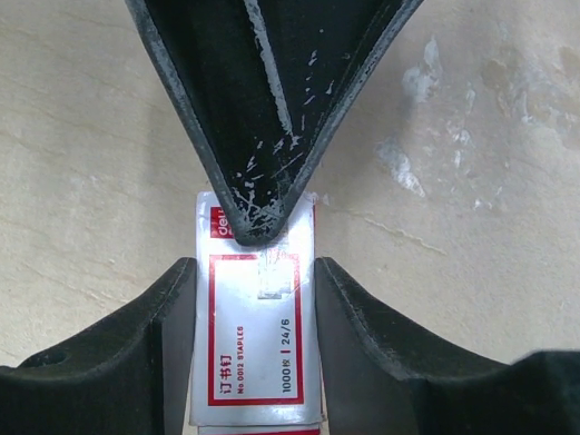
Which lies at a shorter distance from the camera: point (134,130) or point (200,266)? point (200,266)
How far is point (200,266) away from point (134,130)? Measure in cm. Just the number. 9.2
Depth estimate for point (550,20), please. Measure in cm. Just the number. 22.9
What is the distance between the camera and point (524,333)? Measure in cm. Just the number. 19.8
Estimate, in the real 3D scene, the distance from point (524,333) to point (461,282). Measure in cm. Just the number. 3.2
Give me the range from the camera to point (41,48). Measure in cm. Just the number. 20.9
